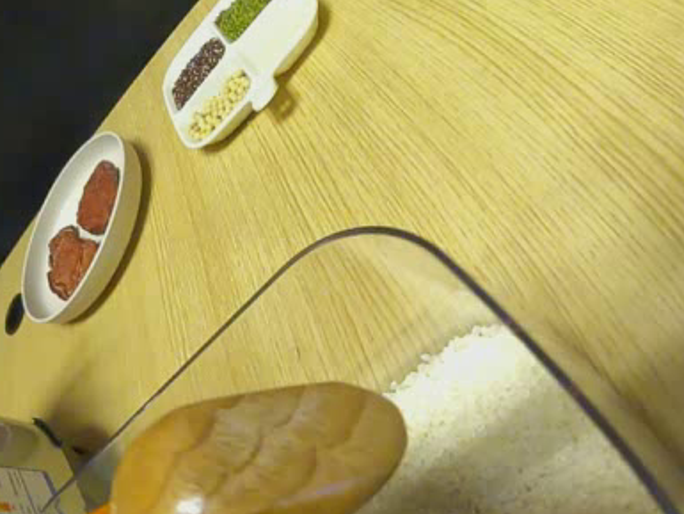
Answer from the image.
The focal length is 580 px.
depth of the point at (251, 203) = 382 millimeters
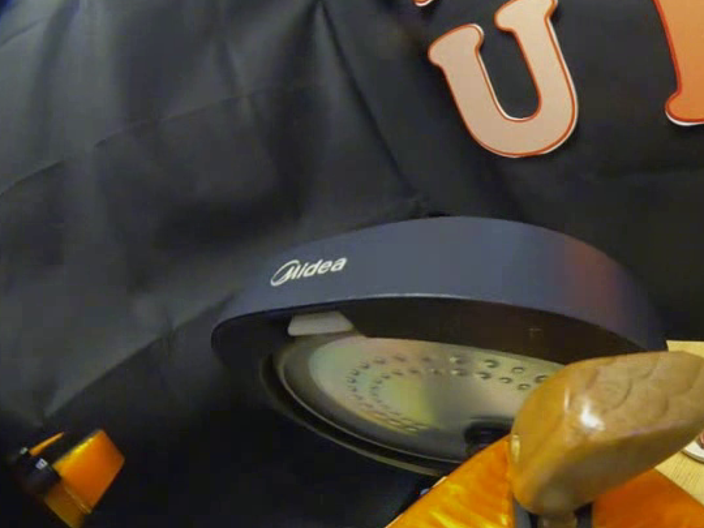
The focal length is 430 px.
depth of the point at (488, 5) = 535 millimeters
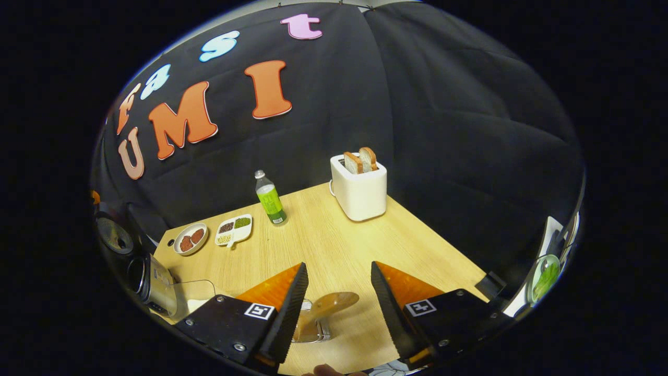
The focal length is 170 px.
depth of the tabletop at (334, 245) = 420 millimeters
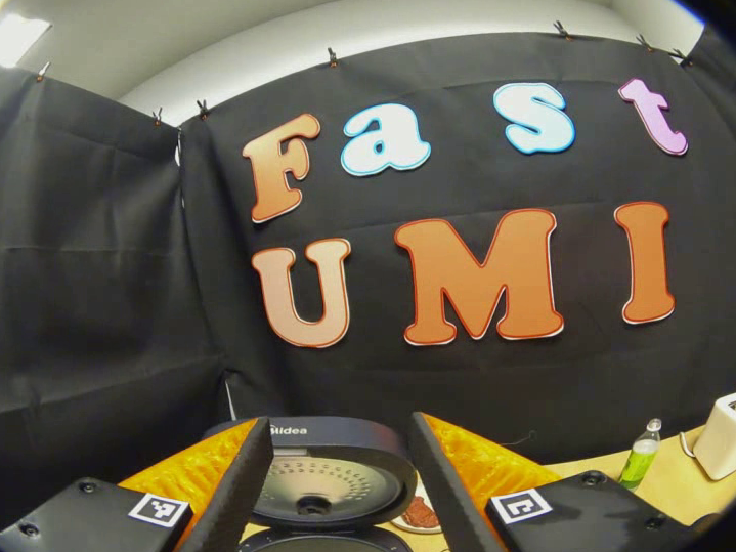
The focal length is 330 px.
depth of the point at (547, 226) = 642 millimeters
